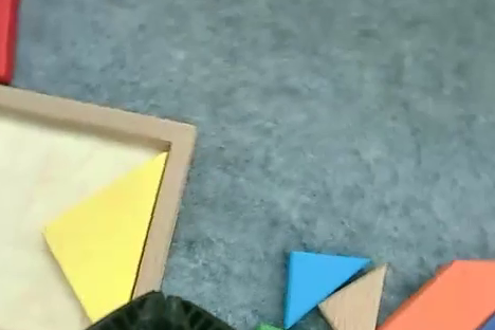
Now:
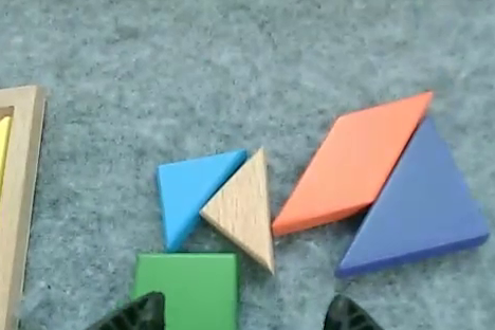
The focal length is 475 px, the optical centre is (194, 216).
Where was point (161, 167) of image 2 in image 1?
[295, 253]
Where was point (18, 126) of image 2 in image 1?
[173, 164]
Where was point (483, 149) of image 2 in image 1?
out of view
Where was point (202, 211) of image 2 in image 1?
[321, 305]
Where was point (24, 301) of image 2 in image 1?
hidden
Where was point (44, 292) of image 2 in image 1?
hidden
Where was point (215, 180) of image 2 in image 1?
[338, 280]
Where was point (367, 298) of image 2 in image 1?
out of view
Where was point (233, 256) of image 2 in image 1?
out of view
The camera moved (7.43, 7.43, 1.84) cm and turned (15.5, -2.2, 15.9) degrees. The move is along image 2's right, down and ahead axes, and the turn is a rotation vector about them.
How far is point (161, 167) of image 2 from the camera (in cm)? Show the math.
Match in image 1: (295, 253)
Lens distortion: small
Corrected for the turn = (295, 253) rotated by (-15.5, 2.2, -15.9) degrees = (345, 353)
Disparity in y = 353 - 167 = 186 px
Pixels from centre = 353 - 216 = 137 px
Depth = (focal length * move down - pixels from centre * move ahead) / disparity = (475 * 7.43 - 137 * 1.84) / 186 = (3529.25 - 252.08) / 186 = 3277.17 / 186 = 17.6 cm
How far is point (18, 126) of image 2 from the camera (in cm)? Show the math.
Match in image 1: (173, 164)
Lens distortion: small
Corrected for the turn = (173, 164) rotated by (-15.5, 2.2, -15.9) degrees = (195, 297)
Disparity in x = 195 - 18 = 177 px
Pixels from centre = 195 - 194 = 1 px
Depth = (focal length * move right - pixels from centre * move ahead) / disparity = (475 * 7.43 - 1 * 1.84) / 177 = (3529.25 - 1.84) / 177 = 3527.41 / 177 = 19.9 cm
